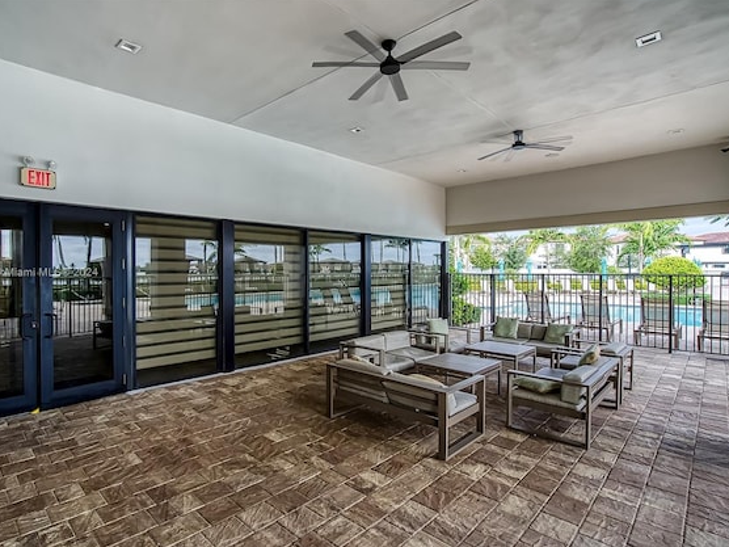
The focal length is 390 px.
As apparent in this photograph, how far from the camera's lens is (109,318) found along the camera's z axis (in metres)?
4.77

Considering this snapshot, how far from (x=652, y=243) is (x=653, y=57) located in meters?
20.2

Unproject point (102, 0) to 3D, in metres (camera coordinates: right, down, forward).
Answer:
(-2.08, -2.17, 3.01)

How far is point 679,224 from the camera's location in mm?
19757

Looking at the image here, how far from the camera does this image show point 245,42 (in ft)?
11.9

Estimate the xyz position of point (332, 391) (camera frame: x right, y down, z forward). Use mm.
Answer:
(-346, 1245, 4095)

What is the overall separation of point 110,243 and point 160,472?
9.99 ft

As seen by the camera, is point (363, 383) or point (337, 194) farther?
point (337, 194)

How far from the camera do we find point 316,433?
3737 millimetres

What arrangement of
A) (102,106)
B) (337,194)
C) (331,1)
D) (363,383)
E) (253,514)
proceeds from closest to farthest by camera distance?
(253,514), (331,1), (363,383), (102,106), (337,194)

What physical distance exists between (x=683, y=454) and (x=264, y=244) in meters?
5.69

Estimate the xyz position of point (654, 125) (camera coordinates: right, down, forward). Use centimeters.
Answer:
(434, -222, 600)

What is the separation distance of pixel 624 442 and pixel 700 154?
6154 millimetres

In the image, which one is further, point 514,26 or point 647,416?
point 647,416

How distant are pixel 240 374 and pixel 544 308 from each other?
684 cm

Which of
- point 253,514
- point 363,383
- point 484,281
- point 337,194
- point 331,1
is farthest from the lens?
point 484,281

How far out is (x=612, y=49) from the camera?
3.88 m

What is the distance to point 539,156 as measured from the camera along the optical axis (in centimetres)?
754

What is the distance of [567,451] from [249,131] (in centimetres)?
578

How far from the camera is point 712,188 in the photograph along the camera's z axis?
277 inches

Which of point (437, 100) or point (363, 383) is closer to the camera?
point (363, 383)

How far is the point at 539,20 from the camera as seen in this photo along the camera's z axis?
11.1 feet

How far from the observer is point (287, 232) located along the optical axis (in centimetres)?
676
